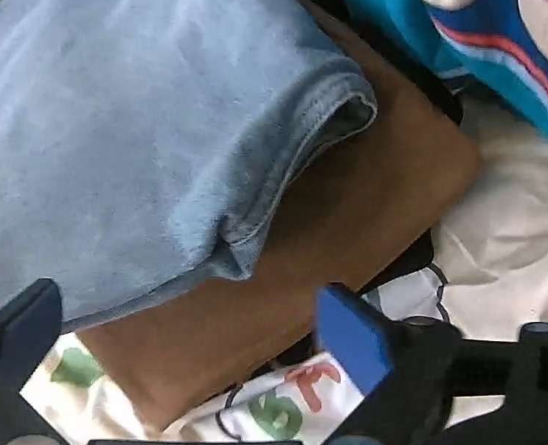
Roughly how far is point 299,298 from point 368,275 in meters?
0.04

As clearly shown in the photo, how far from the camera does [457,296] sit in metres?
0.32

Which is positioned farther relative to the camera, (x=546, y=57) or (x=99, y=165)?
(x=99, y=165)

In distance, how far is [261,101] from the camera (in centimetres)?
26.7

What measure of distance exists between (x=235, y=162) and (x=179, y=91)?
77mm

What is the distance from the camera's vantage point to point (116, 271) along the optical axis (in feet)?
0.87

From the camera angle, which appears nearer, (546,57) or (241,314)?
(546,57)

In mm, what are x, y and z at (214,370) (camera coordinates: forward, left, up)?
(332, 35, -92)

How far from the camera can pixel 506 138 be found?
334 millimetres

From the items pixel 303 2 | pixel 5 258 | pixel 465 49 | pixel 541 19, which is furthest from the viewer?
pixel 303 2

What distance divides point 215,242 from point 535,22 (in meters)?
0.18

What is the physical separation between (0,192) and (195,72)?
142mm

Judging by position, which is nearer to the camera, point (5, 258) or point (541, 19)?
point (541, 19)

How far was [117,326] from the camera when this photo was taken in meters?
0.34

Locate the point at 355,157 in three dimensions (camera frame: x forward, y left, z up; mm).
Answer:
(307, -46, 36)

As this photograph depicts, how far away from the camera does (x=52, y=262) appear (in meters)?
0.28

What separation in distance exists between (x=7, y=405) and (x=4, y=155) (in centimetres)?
30.3

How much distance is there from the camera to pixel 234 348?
0.33 m

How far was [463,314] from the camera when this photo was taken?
31.6cm

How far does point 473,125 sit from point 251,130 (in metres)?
0.17

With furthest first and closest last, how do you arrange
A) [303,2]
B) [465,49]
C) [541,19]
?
[303,2], [465,49], [541,19]

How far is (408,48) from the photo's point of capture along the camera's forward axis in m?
0.32

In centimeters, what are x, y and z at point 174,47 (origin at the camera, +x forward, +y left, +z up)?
(31.5, 5.9, 10.5)
